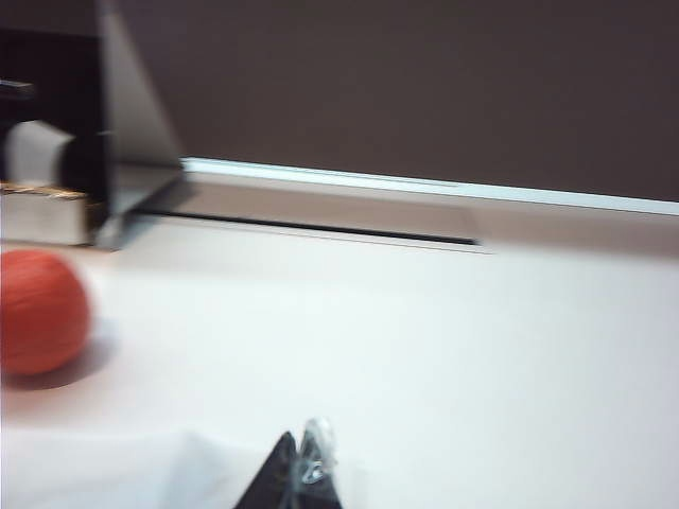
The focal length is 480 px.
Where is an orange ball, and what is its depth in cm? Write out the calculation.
Pixel: (40, 311)
Edge pixels: (46, 250), (46, 372)
Size in pixels = 372 − 250 = 122 px
True size ≈ 7.2 cm
Depth = focal length × true size ÷ size in pixels = 480 × 7.2 ÷ 122 = 28.3 cm
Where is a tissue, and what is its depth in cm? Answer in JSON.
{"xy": [127, 472], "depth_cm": 24.3}
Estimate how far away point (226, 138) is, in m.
0.600
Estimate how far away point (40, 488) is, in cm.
23.1
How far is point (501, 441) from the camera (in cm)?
28.4
